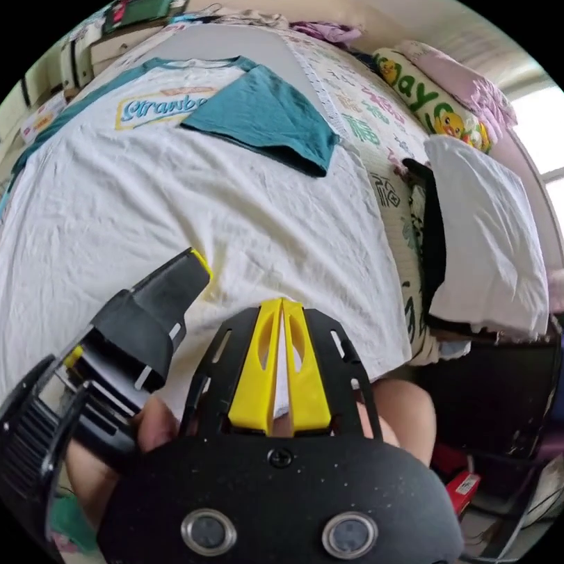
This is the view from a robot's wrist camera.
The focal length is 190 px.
more distant of the point at <213, 255> / the point at <176, 389> ... the point at <213, 255>
the point at <191, 318> / the point at <419, 213> distance ... 33.6cm
nearer of the point at <419, 213> and the point at <191, 318> ... the point at <191, 318>
